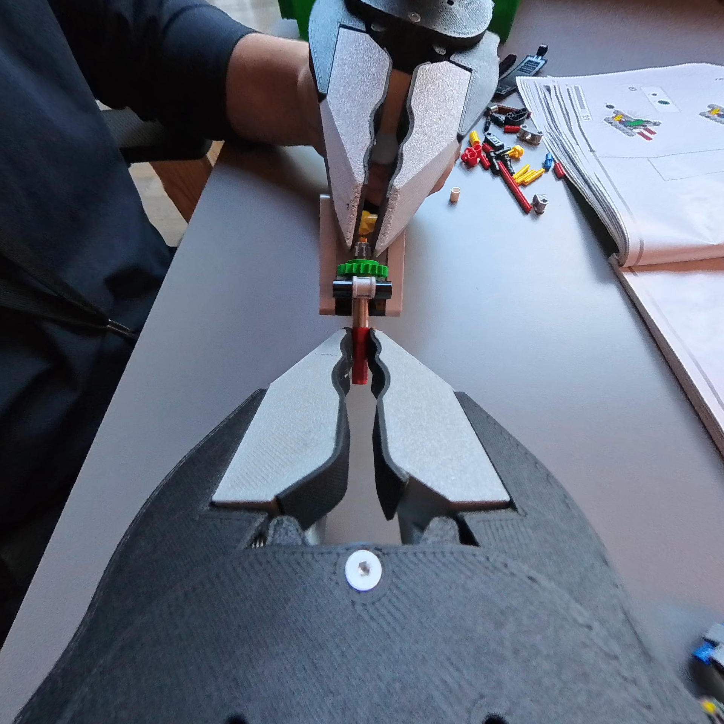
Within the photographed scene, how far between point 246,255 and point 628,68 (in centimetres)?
45.1

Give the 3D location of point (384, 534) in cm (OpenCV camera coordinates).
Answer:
(1.1, 8.4, 14.8)

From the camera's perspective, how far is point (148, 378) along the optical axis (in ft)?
0.650

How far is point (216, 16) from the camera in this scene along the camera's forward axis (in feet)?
0.824

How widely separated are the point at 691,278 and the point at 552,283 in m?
0.083

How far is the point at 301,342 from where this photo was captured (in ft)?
0.664

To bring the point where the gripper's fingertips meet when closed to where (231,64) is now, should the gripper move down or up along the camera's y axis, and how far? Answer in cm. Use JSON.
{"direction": "up", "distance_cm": 22.8}

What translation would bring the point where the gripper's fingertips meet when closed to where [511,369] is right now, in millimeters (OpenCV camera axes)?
(90, 18, 30)

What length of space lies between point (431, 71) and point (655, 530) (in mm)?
236

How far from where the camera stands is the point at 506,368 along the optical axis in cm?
18.3

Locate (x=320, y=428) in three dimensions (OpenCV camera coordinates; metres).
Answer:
(-0.011, 0.018, 0.082)

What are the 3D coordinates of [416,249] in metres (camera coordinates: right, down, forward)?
(0.042, -0.086, 0.232)

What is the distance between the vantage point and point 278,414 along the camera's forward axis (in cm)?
8.6

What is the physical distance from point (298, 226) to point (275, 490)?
236mm

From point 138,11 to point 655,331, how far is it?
443 mm

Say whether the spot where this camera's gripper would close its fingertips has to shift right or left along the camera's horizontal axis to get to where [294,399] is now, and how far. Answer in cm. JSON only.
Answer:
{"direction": "left", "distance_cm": 2.0}

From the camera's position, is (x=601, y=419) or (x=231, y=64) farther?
(x=231, y=64)

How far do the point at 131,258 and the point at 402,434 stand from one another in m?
0.286

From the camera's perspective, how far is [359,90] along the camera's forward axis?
0.131 meters

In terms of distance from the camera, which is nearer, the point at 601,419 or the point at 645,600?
the point at 645,600

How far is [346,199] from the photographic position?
0.125 m

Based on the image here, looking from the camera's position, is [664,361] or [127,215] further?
[127,215]

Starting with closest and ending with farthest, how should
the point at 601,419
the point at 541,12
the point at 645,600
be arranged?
the point at 645,600 < the point at 601,419 < the point at 541,12

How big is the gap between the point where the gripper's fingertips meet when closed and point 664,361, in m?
0.180

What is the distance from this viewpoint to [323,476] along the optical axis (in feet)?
0.228

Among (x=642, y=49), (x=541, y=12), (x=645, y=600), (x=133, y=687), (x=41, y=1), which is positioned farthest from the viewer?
(x=541, y=12)

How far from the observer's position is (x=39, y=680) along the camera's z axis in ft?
0.436
